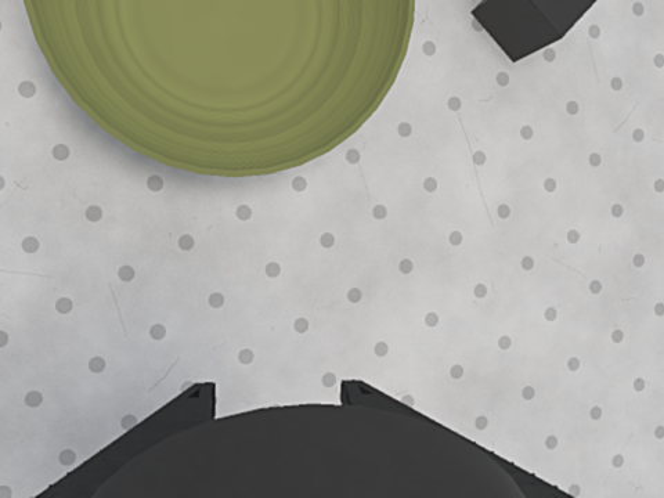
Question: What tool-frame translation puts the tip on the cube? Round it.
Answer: 14 centimetres right; 9 centimetres up; 18 centimetres forward

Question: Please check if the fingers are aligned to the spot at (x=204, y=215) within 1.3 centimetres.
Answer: no

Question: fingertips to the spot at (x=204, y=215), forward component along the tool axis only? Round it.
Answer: about 15 centimetres

